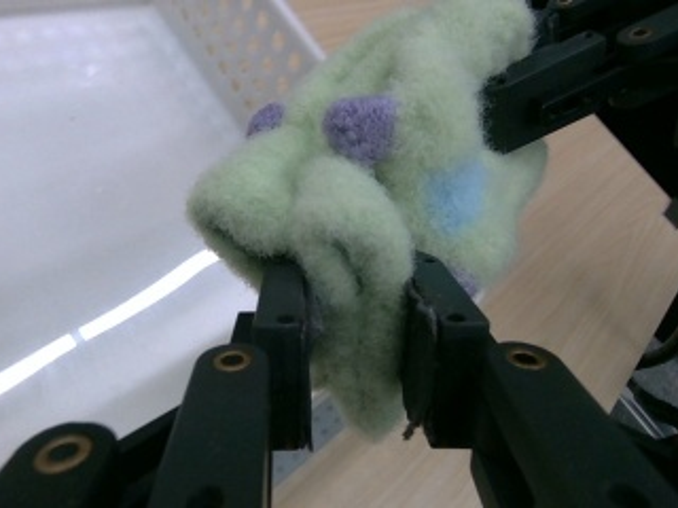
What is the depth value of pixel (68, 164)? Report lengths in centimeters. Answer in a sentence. From the lens, pixel (68, 164) is about 22.8cm away.
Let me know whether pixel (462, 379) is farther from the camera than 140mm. no
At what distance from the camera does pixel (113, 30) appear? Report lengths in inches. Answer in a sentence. The distance from the camera to pixel (113, 30) is 11.0in.
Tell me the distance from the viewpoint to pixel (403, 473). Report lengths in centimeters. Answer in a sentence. The estimated depth of pixel (403, 473) from the camera is 23.6cm.
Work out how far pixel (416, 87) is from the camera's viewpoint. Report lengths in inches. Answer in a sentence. The camera sees pixel (416, 87) at a depth of 3.7in.
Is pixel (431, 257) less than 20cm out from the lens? yes
